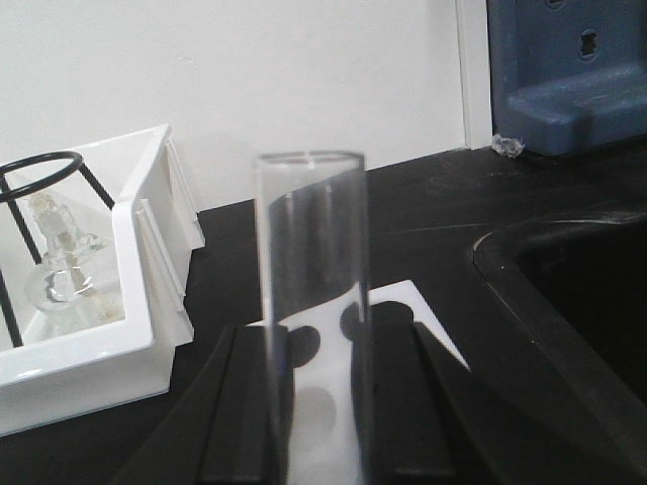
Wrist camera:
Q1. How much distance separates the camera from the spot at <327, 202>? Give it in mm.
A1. 88 mm

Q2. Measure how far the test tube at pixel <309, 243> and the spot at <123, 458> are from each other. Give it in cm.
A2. 23.8 cm

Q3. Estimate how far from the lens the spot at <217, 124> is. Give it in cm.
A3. 50.7 cm

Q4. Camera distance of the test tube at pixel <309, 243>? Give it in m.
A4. 0.088 m

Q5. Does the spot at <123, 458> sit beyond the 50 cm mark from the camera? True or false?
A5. false

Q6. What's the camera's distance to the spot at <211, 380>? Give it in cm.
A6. 8.9 cm

